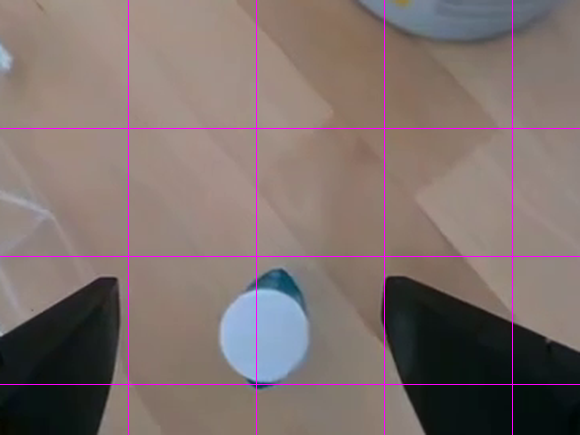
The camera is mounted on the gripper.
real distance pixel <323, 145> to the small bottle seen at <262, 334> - 11.9 cm.
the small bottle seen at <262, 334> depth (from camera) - 12.8 cm.
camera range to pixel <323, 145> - 22.8 cm.
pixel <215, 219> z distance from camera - 22.2 cm.
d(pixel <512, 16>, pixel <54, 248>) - 21.2 cm.
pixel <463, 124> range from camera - 23.1 cm.
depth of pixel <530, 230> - 22.6 cm.
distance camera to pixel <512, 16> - 21.7 cm.
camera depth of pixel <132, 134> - 22.6 cm.
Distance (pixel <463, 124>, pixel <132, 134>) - 14.3 cm.
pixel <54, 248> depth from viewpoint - 21.8 cm.
